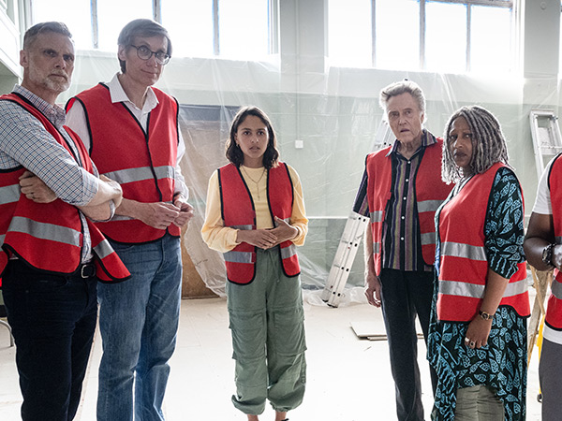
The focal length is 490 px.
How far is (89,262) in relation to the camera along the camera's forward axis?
1.46 meters

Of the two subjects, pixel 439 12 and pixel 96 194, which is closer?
pixel 96 194

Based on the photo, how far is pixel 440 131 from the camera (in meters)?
5.52

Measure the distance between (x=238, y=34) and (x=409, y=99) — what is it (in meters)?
3.94

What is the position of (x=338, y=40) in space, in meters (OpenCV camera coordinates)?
(0.66, -1.93, 5.57)

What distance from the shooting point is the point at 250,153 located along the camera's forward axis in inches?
84.4

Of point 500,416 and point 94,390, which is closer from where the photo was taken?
point 500,416

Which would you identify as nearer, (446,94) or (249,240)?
(249,240)

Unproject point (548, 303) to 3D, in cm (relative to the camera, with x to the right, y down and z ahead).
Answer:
(80, 28, 140)

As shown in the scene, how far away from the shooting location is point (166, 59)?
175 cm

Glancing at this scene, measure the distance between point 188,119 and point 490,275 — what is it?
426 cm

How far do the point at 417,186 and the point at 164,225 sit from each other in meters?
0.96

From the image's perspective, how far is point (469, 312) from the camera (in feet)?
4.82

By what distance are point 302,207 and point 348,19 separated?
4.05m

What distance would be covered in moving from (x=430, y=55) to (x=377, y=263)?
15.0 ft

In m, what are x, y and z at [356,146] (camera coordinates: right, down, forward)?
(0.85, -0.72, 5.45)

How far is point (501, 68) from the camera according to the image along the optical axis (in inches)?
235

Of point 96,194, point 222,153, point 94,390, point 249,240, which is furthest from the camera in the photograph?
point 222,153

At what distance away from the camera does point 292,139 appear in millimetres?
5349

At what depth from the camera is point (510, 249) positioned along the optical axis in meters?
1.41

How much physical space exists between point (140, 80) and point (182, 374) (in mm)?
2138

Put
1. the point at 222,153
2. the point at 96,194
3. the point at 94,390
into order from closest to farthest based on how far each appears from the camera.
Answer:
the point at 96,194, the point at 94,390, the point at 222,153

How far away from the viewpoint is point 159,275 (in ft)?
5.81
